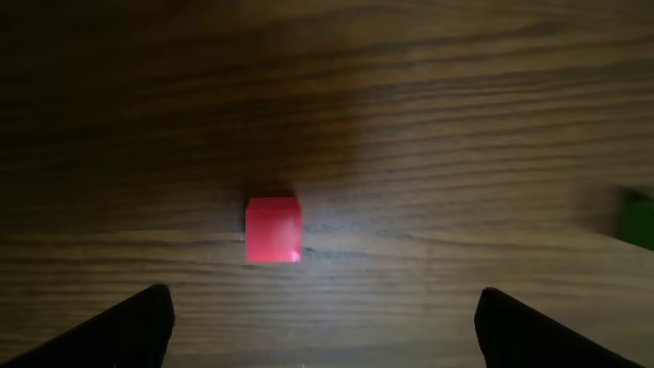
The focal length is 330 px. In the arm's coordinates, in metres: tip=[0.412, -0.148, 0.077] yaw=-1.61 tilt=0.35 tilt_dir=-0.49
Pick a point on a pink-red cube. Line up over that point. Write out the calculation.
Pink-red cube: pixel (274, 230)
Spot straight below the gripper: (303, 240)
Gap right in the image ≈ -0.014 m
Gap up in the image ≈ 0.005 m
Image right, in the arm's axes = (cos(yaw), sin(yaw)) = (cos(-1.61), sin(-1.61)) = (-0.039, -0.999)
Image up, in the arm's axes = (-sin(yaw), cos(yaw)) = (0.999, -0.039)
Move = gap right × image right + gap up × image up = -0.014 × (-0.039, -0.999) + 0.005 × (0.999, -0.039) = (0.006, 0.014) m
Target = tip + move = (0.412, -0.148) + (0.006, 0.014) = (0.418, -0.134) m
Distance to move = √(0.006² + 0.014²) = 0.015 m
Lined up already (within 0.02 m)? 0.015 < 0.02, so yes
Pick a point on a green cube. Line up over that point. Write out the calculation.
Green cube: pixel (639, 217)
Spot straight below the gripper: (303, 240)
Gap right in the image ≈ 0.205 m
Gap up in the image ≈ 0.007 m
Image right, in the arm's axes = (cos(yaw), sin(yaw)) = (cos(-1.61), sin(-1.61)) = (-0.039, -0.999)
Image up, in the arm's axes = (-sin(yaw), cos(yaw)) = (0.999, -0.039)
Move = gap right × image right + gap up × image up = 0.205 × (-0.039, -0.999) + 0.007 × (0.999, -0.039) = (-0.001, -0.205) m
Target = tip + move = (0.412, -0.148) + (-0.001, -0.205) = (0.411, -0.353) m
Distance to move = √((-0.001)² + (-0.205)²) = 0.205 m
Lined up already (within 0.02 m)? 0.205 ≥ 0.02, so no
